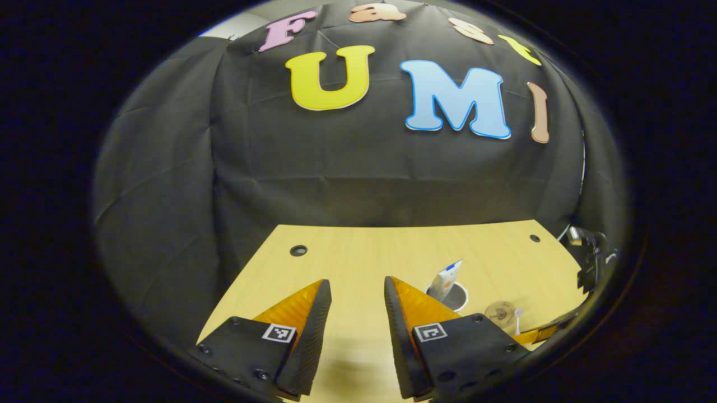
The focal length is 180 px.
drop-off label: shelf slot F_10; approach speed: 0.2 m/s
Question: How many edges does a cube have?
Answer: Twelve edges

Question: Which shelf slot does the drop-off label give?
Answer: Shelf slot F_10

Question: Can you tell how far the spot @ [446, 277] is from the camera? Roughly is fine. Write numbers in words.
Answer: Two hundred twenty-six millimetres.

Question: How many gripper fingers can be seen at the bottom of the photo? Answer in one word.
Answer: Two

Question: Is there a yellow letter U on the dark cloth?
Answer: Yes, there is.

Question: Which sits in front relative to the camera, the spot at [358, 336] or the black cloth wall @ [358, 179]?
Answer: The spot at [358, 336].

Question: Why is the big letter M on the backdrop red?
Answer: It isn't red; it's light blue.

